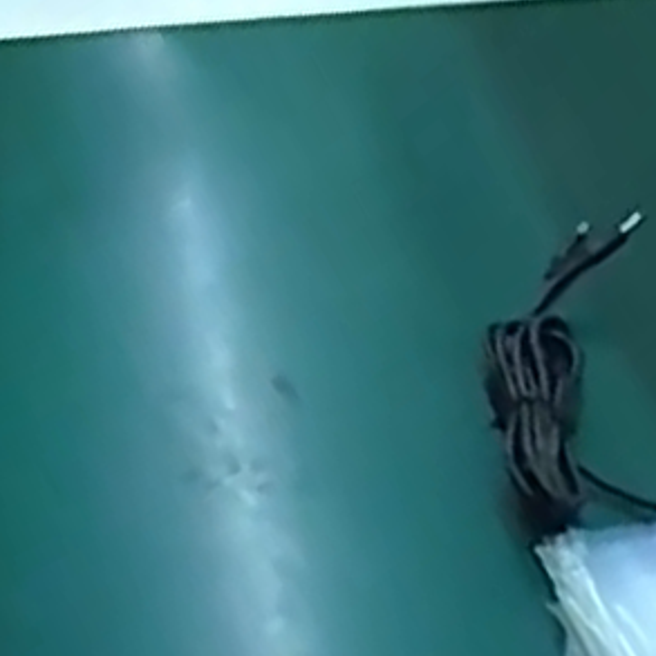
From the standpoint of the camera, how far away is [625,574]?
450 mm

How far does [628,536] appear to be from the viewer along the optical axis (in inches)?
18.40

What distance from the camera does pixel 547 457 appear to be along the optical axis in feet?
1.564

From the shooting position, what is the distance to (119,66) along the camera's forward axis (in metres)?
0.724

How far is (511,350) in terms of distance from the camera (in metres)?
0.513

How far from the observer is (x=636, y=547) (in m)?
0.464

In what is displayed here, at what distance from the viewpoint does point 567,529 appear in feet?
1.529

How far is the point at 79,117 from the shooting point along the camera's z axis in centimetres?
72.7
